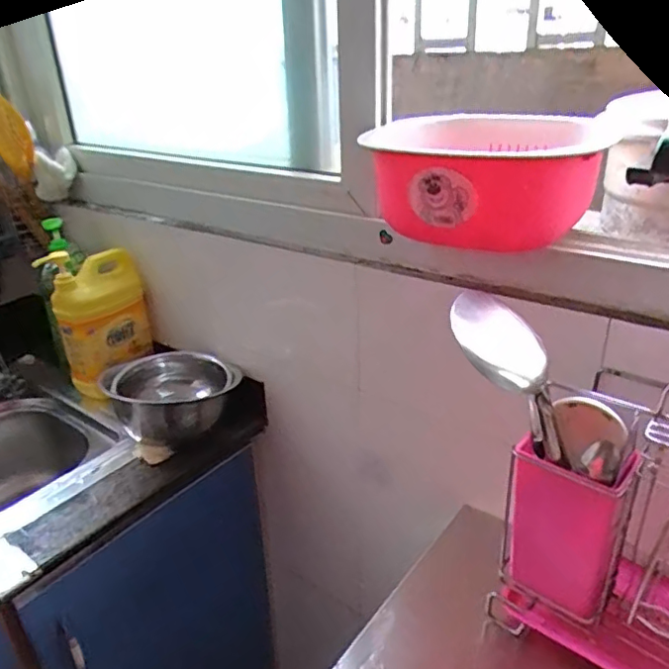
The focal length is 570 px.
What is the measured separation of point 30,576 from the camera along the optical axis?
67.9cm

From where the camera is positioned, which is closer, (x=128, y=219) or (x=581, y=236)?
(x=581, y=236)

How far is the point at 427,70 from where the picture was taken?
4.099ft

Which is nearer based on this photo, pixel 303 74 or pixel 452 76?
pixel 303 74

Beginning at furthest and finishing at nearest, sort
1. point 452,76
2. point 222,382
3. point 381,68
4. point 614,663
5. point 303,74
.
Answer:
point 452,76
point 222,382
point 303,74
point 381,68
point 614,663

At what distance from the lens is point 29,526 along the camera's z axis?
73.9cm

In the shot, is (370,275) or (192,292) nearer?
(370,275)

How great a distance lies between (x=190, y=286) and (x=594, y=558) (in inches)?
29.04

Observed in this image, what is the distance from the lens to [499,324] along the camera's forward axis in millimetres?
448

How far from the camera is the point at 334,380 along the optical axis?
87.8 cm

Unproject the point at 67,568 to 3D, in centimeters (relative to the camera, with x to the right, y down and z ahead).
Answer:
(-33.8, 29.7, 72.6)

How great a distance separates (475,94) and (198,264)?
640 millimetres

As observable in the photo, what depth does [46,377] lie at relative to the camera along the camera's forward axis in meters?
1.043

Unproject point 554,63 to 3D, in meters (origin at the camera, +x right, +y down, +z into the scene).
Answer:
(0.409, -0.503, 1.063)

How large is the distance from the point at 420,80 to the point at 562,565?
1065 millimetres

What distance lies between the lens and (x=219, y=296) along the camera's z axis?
0.982 meters

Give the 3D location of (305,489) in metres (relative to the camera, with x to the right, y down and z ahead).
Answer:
(-0.049, 0.260, 0.962)

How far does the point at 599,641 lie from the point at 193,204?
2.542 ft

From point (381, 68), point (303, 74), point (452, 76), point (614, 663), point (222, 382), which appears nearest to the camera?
point (614, 663)

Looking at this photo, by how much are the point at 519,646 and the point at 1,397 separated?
92.2 centimetres

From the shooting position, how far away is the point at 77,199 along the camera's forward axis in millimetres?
1068

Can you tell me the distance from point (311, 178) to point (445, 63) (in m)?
0.659

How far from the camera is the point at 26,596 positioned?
0.700 meters
